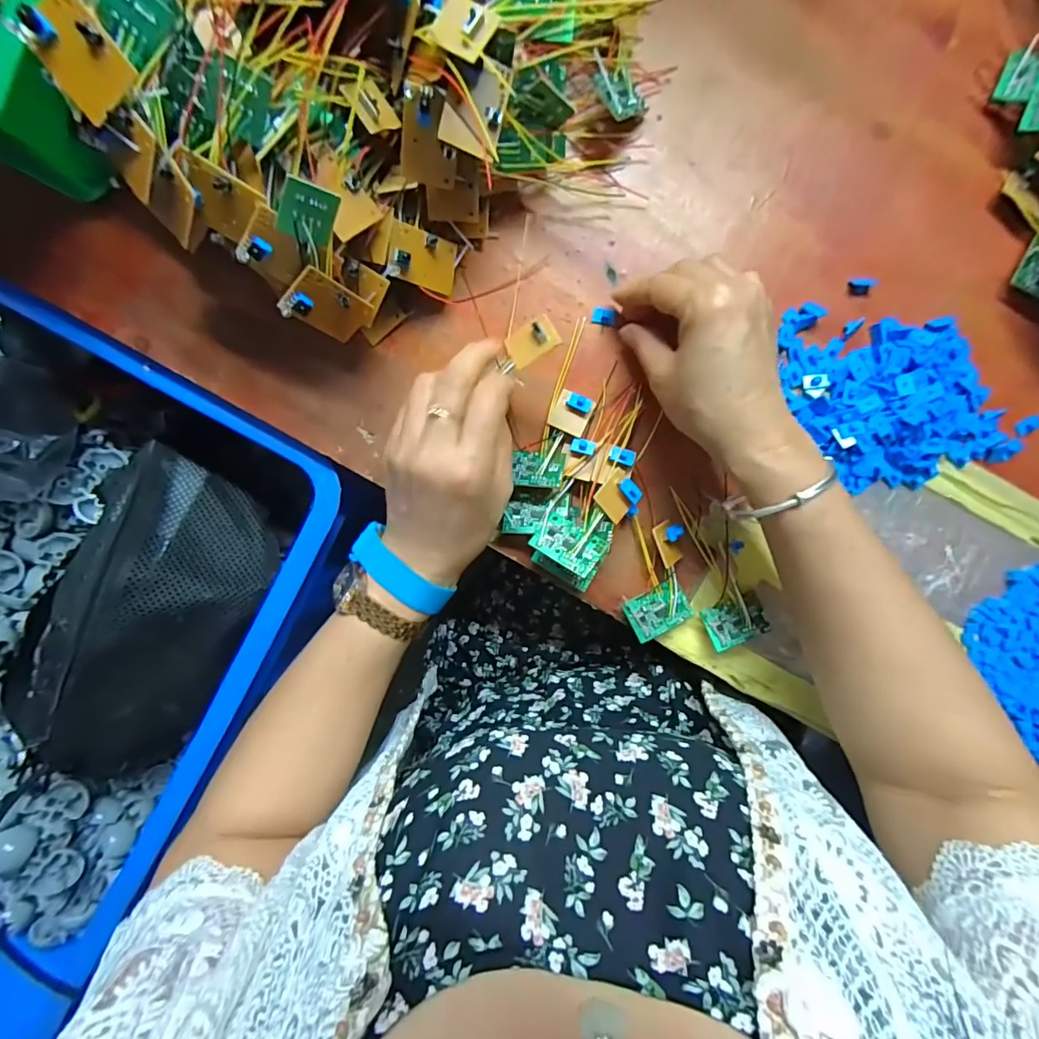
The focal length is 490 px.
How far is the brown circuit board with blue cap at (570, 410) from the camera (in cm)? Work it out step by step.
Edges: (578, 393), (561, 432)
True size ≈ 2.9 cm
Size in pixels = √((578 − 561)² + (432 − 393)²) = 43 px
Distance from the camera = focal length × true size ÷ size in pixels = 490 × 2.9 ÷ 43 = 33.0 cm
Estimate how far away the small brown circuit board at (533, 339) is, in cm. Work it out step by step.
Edges: (506, 357), (553, 325)
True size ≈ 3.3 cm
Size in pixels = √((553 − 506)² + (357 − 325)²) = 57 px
Distance from the camera = focal length × true size ÷ size in pixels = 490 × 3.3 ÷ 57 = 28.4 cm
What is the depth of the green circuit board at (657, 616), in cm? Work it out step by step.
Edges: (629, 625), (685, 595)
True size ≈ 4.4 cm
Size in pixels = √((685 − 629)² + (625 − 595)²) = 64 px
Distance from the camera = focal length × true size ÷ size in pixels = 490 × 4.4 ÷ 64 = 33.7 cm
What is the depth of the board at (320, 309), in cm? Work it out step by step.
Edges: (293, 280), (368, 324)
True size ≈ 4.9 cm
Size in pixels = √((368 − 293)² + (324 − 280)²) = 87 px
Distance from the camera = focal length × true size ÷ size in pixels = 490 × 4.9 ÷ 87 = 27.6 cm
